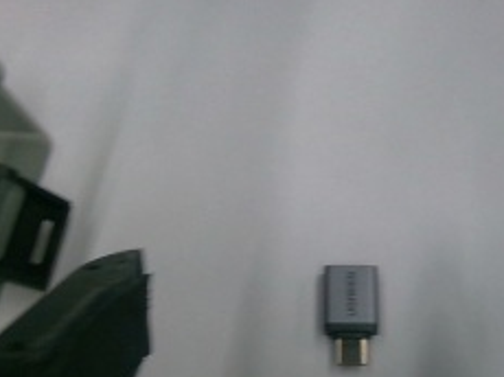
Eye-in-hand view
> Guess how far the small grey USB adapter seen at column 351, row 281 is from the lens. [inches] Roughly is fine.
5 in
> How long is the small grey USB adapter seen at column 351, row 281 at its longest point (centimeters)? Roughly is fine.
3 cm
